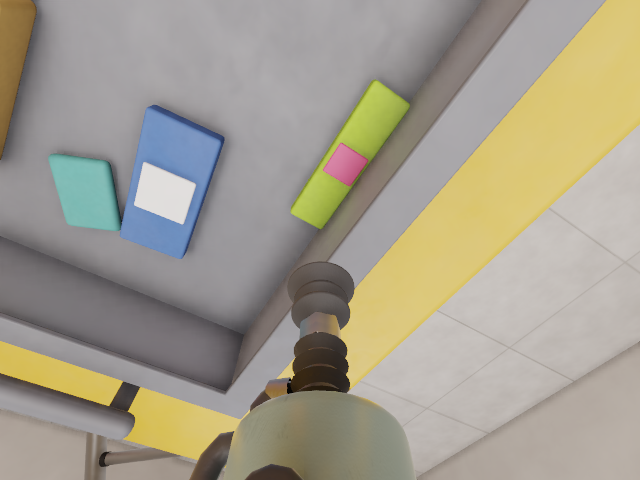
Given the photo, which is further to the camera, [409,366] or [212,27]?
[409,366]

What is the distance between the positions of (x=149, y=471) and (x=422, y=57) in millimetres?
2442

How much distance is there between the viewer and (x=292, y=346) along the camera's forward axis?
289mm

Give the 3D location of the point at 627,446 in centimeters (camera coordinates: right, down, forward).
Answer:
(124.0, 83.3, 134.0)

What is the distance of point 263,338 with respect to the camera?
31.8cm

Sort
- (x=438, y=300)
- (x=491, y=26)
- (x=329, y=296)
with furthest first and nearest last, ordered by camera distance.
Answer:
(x=438, y=300) > (x=491, y=26) > (x=329, y=296)

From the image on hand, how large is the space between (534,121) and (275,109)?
21.8 cm

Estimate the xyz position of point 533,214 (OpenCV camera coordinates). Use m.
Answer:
(0.211, -0.025, 0.328)

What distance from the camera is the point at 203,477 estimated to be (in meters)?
0.074

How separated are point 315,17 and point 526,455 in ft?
6.980

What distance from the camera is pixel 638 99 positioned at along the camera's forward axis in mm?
272

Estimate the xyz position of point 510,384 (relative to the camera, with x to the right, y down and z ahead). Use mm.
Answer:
(932, 707, 1626)

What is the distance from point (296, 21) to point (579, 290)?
1537 mm

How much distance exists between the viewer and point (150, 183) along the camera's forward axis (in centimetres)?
27.9

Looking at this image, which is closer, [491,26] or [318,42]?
[491,26]

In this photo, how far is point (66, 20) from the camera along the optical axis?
235mm

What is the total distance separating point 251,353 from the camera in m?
0.331

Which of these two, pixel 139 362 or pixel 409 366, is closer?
pixel 139 362

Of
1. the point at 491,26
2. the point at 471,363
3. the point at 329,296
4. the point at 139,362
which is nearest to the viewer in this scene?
the point at 329,296

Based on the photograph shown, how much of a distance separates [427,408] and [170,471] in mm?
1533

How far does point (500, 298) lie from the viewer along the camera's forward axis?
1.334 m

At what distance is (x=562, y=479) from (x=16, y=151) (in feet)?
6.958

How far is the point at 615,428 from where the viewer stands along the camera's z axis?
1398 millimetres
